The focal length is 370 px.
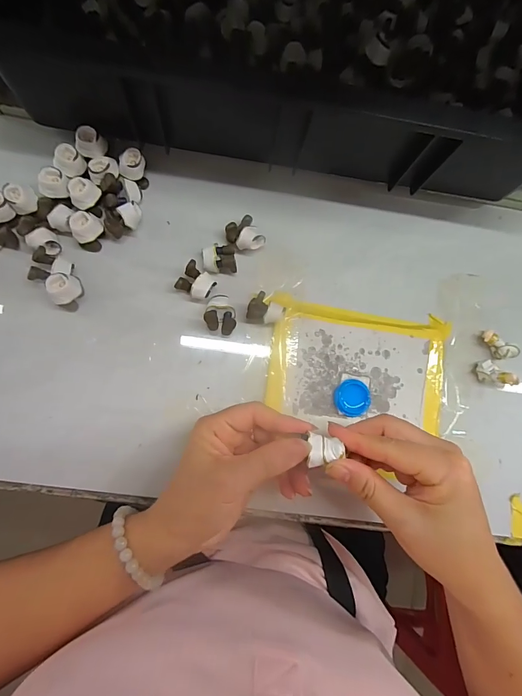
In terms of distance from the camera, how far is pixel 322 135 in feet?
1.001

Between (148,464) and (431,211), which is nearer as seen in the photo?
(148,464)

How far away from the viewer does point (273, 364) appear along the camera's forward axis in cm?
29.9

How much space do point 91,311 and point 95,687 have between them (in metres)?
0.233

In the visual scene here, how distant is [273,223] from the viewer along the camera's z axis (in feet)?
1.045

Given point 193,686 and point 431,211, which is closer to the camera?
point 193,686

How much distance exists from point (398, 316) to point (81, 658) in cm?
32.3

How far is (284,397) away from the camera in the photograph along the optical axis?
296 mm

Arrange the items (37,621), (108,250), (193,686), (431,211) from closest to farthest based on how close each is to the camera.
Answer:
(193,686), (37,621), (108,250), (431,211)

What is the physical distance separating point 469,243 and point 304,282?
162 mm

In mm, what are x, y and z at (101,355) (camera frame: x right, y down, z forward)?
(-125, 6, 287)

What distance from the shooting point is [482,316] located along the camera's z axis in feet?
1.081

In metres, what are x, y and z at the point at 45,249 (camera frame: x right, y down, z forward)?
(-0.160, -0.073, 0.271)

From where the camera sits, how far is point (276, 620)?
0.234m

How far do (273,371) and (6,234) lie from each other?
229 millimetres

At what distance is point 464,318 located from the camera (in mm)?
326

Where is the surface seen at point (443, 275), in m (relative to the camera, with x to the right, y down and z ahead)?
(0.164, -0.065, 0.329)

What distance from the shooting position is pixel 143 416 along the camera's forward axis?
11.05 inches

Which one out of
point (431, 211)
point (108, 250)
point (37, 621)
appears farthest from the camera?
point (431, 211)

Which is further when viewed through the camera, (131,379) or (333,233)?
(333,233)

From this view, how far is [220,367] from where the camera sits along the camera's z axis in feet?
0.970

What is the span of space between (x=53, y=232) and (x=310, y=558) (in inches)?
14.56

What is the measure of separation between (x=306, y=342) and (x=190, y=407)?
0.107 m
